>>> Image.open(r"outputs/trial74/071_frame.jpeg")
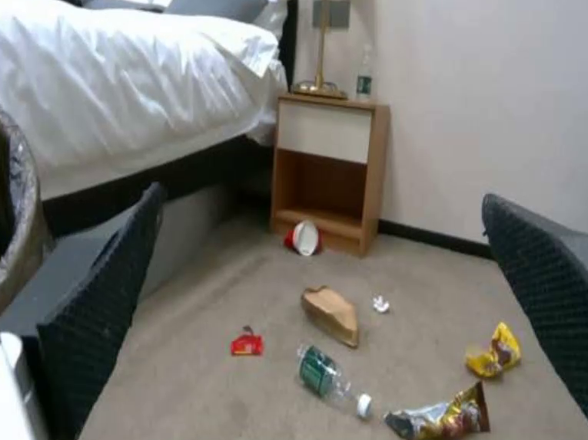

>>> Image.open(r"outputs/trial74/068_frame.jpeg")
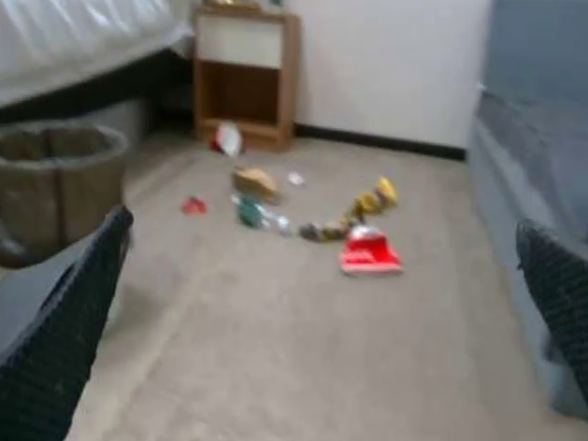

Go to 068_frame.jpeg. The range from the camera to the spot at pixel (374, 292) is 1.01 m.
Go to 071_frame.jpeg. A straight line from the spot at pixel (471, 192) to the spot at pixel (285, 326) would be 0.89 m long.
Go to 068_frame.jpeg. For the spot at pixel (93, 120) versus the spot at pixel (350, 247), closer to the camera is the spot at pixel (350, 247).
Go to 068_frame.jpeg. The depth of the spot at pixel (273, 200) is 1.40 m.
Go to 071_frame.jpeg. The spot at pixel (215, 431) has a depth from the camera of 0.64 m.
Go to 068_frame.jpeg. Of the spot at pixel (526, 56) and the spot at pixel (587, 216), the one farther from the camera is the spot at pixel (526, 56).
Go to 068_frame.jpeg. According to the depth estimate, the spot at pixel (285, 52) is 1.79 m from the camera.
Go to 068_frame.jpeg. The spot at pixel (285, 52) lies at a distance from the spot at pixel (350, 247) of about 0.90 m.
